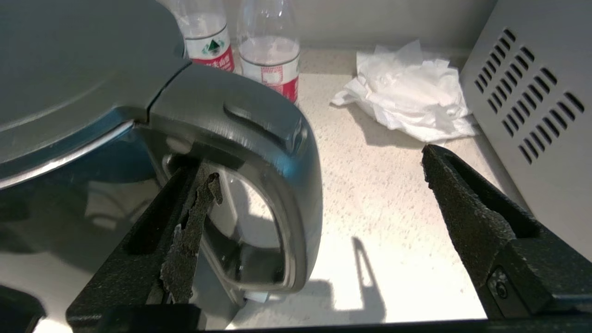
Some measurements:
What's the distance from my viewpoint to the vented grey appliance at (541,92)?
0.287 m
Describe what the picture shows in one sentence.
A black gripper reaches toward the handle of a dark, shiny appliance on a light speckled counter, with clear bottles, a crumpled white paper and a vented grey panel nearby.
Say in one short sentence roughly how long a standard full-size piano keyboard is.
A full-size piano keyboard is roughly 1.2 metres long.
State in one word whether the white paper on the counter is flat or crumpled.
Crumpled
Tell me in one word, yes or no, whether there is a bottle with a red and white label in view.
Yes
